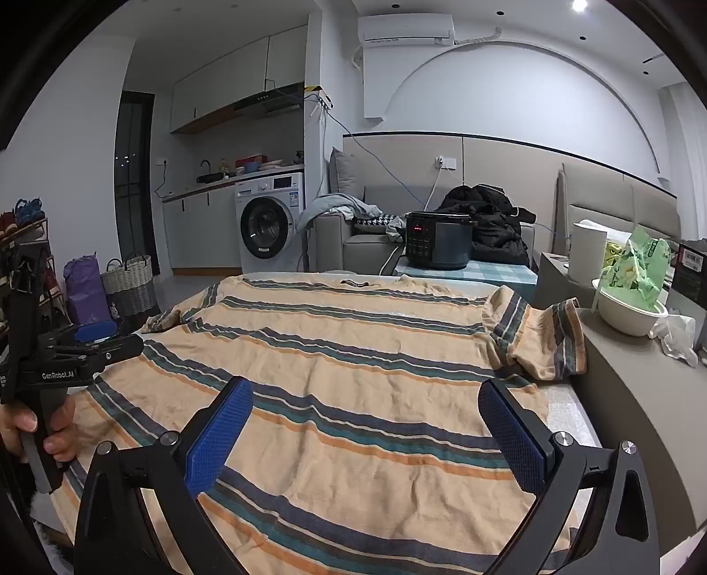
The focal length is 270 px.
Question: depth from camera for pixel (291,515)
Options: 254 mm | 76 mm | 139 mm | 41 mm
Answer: 139 mm

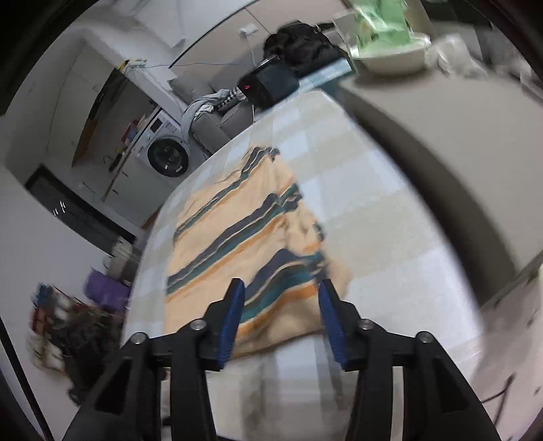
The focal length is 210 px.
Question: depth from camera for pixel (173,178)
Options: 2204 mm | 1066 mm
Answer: 2204 mm

